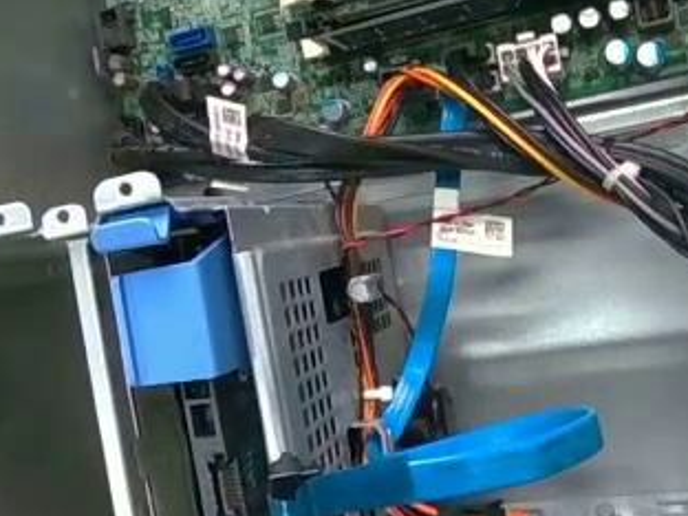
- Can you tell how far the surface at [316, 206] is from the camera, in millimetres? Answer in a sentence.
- In camera coordinates, the surface at [316, 206] has a depth of 267 mm.
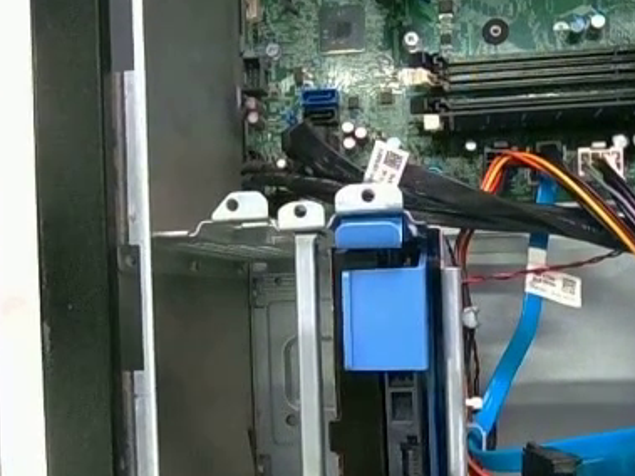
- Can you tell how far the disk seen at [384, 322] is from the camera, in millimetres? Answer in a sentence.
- In camera coordinates, the disk seen at [384, 322] has a depth of 169 mm.
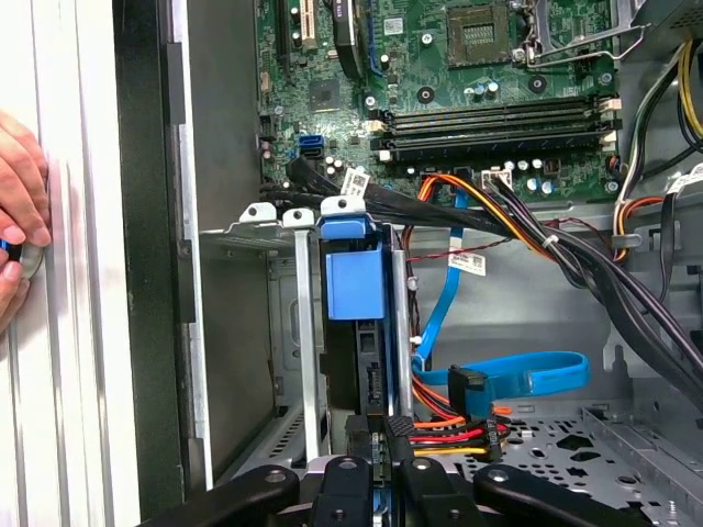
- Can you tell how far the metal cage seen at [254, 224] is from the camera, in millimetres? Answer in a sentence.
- In camera coordinates, the metal cage seen at [254, 224] has a depth of 175 mm.
